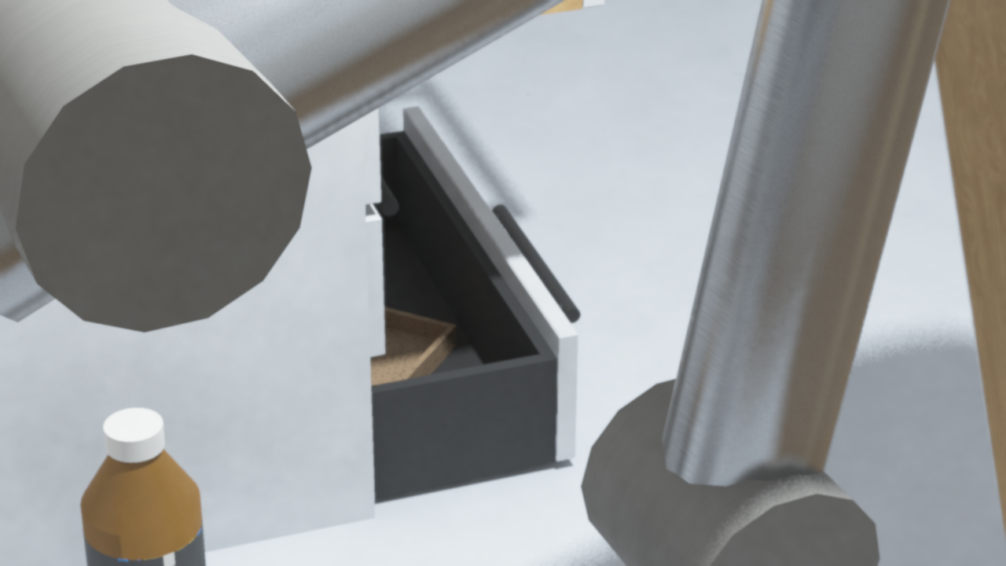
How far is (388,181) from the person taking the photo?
5.347 ft

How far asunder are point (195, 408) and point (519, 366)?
19.8 centimetres

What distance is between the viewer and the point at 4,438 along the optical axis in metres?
1.26

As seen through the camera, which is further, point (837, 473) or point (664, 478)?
point (837, 473)

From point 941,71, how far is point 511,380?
2.53 meters

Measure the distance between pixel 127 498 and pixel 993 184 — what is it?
244.5 centimetres

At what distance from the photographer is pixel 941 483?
1.40m

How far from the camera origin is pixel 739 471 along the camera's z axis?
3.659 feet

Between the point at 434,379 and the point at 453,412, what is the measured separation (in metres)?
0.03

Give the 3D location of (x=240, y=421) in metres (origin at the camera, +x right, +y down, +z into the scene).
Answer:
(-0.149, 0.079, 1.302)

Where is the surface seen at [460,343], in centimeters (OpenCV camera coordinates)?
(-2.8, 4.0, 151.7)

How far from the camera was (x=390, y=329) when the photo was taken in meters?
1.52

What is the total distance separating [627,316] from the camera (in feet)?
5.13

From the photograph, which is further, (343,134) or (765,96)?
(343,134)

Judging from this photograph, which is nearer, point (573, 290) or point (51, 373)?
point (51, 373)

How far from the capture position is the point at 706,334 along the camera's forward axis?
1105 millimetres

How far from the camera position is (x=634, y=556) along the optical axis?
1.16 m
